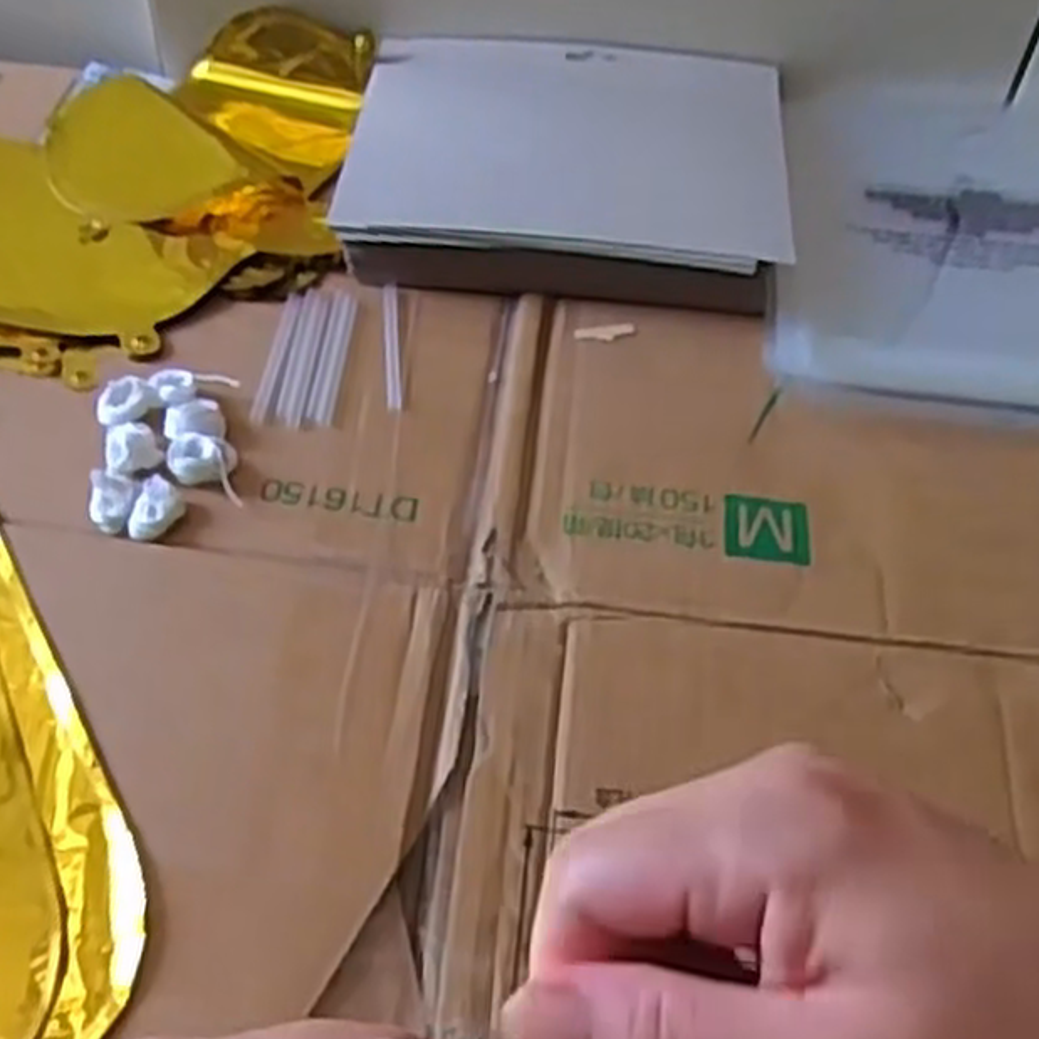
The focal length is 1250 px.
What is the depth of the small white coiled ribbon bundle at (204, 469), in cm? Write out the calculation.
Opposite edges: (172, 441), (242, 506)
Actual size ≈ 3.9 cm
Size in the image = √((242 − 172)² + (506 − 441)²) = 96 px
Distance = focal length × actual size / size in the image = 1250 × 3.9 / 96 = 50.8 cm
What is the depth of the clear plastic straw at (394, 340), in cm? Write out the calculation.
Opposite edges: (389, 285), (395, 412)
Actual size ≈ 5.6 cm
Size in the image = √((395 − 389)² + (412 − 285)²) = 127 px
Distance = focal length × actual size / size in the image = 1250 × 5.6 / 127 = 55.1 cm
